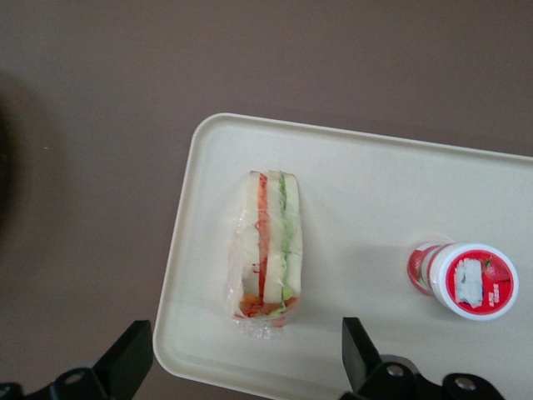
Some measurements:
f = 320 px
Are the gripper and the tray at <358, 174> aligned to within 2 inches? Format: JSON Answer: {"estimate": false}
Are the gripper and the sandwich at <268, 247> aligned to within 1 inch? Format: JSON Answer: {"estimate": true}
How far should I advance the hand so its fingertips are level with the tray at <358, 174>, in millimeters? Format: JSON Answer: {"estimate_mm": 167}
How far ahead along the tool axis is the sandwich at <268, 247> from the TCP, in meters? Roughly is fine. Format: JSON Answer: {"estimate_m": 0.08}
